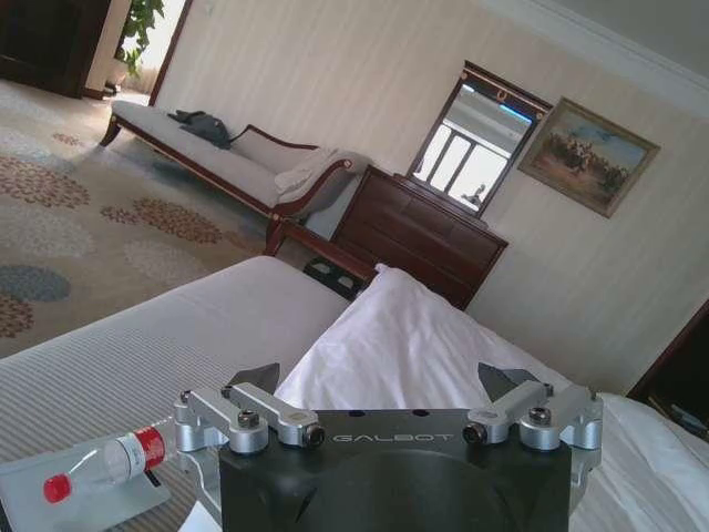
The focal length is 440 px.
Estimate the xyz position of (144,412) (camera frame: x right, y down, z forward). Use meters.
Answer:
(-0.379, 0.251, 0.773)

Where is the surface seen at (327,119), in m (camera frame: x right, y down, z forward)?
(-0.251, -1.281, 3.659)

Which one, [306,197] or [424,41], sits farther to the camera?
[424,41]

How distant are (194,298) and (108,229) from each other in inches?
52.95

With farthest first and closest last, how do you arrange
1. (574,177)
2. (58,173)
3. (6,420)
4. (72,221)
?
(574,177), (58,173), (72,221), (6,420)

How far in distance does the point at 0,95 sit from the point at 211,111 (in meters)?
1.474

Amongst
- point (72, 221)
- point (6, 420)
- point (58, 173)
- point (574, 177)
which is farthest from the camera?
point (574, 177)

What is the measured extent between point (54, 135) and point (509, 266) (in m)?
3.518

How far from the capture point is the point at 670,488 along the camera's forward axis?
1257 mm

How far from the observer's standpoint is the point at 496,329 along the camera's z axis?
12.151 ft

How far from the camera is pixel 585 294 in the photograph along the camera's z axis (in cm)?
351.7

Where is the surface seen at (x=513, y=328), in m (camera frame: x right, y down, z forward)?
(1.316, 0.478, 3.682)

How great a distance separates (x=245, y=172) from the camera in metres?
3.203

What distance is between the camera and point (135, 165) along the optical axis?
10.780 ft

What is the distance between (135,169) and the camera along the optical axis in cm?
321.4

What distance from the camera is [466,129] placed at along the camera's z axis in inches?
135.15

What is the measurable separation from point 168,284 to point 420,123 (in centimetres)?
237.7

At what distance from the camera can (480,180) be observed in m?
3.489

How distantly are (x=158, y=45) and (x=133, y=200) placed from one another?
2.977 metres

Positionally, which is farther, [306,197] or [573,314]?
[573,314]

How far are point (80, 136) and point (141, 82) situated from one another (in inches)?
79.68

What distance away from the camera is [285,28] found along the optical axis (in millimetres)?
3588
